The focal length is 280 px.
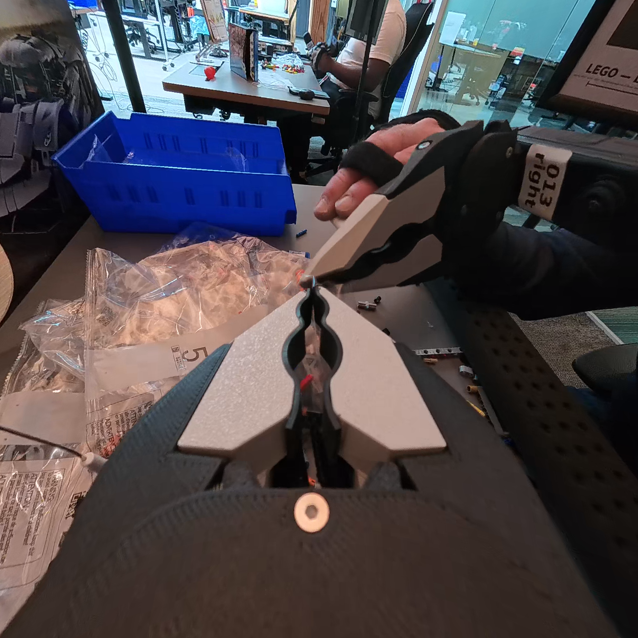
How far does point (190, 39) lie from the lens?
4536 mm

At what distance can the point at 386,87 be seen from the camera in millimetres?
1694

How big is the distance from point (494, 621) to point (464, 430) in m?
0.03

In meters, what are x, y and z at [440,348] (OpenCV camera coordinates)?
(0.149, 0.037, 0.346)

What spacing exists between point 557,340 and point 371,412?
1.81 meters

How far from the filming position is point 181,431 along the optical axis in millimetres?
66

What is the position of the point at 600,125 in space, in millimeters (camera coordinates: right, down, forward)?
(520, -358, 527)

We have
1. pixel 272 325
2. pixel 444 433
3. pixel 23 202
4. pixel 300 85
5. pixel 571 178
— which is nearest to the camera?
pixel 444 433

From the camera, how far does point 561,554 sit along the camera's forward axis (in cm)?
4.8

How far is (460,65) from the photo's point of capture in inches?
131.86

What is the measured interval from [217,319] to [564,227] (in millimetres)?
268

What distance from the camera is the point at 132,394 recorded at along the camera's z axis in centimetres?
20.3

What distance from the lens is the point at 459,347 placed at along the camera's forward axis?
35.2 cm

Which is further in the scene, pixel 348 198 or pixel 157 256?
pixel 157 256

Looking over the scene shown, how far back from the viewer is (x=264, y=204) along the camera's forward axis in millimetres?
405

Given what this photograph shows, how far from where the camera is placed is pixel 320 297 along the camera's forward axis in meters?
0.12

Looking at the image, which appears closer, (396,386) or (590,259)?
(396,386)

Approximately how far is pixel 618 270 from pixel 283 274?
0.37 metres

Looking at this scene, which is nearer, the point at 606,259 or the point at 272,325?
the point at 272,325

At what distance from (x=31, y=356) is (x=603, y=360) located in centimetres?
78.8

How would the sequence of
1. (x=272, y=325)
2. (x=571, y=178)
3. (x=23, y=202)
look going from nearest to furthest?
1. (x=272, y=325)
2. (x=571, y=178)
3. (x=23, y=202)

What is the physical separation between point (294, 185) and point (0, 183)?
1.447 ft

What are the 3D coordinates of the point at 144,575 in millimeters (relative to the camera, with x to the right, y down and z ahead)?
(-26, 39, 42)
